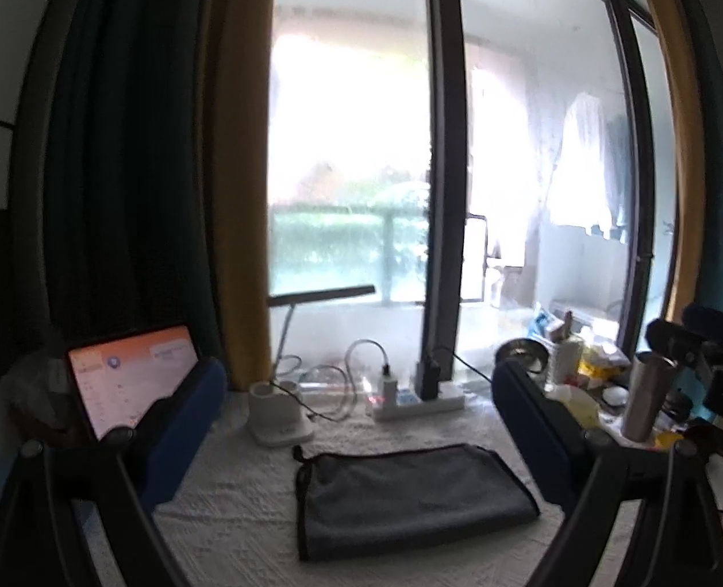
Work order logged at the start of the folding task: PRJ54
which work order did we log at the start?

PRJ54

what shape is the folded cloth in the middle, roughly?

It's roughly a rectangle, lying flat.

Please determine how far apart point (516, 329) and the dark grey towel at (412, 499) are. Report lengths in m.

approx. 0.699 meters

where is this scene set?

It's a table indoors, right in front of a big window with curtains.

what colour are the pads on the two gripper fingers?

The finger pads are dark blue.

